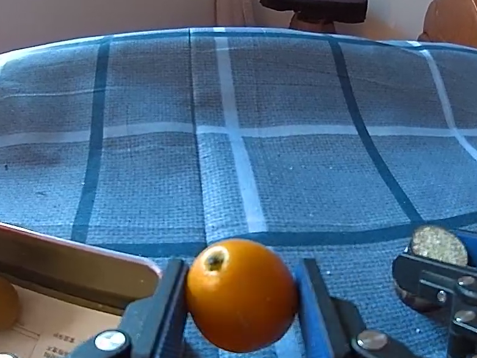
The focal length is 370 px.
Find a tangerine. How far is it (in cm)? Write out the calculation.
Pixel: (240, 290)
Edges: (193, 318), (289, 270)
Size in pixels = sqrt((289 - 193)^2 + (318 - 270)^2) = 107 px
True size: about 3.1 cm
Distance = focal length * true size / size in pixels = 370 * 3.1 / 107 = 10.7 cm
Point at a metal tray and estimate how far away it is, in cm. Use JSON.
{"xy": [77, 273], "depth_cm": 14.5}
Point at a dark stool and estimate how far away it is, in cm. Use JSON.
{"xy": [318, 6], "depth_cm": 174.7}
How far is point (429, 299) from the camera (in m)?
0.14
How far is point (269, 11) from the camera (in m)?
2.19
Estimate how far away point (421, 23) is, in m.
2.02
